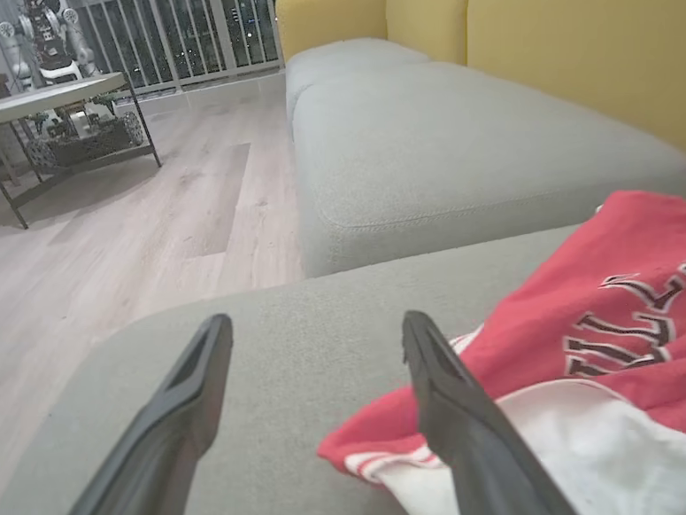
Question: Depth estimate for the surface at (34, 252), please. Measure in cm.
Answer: Roughly 151 cm.

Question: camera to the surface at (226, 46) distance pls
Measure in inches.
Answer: Depth: 142 in.

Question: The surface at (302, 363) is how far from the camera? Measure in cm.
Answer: It's roughly 31 cm from the lens.

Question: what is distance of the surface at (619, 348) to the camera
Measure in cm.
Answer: It's about 24 cm away.

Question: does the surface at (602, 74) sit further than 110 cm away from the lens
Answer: no

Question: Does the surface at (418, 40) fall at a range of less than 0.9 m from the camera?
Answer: no

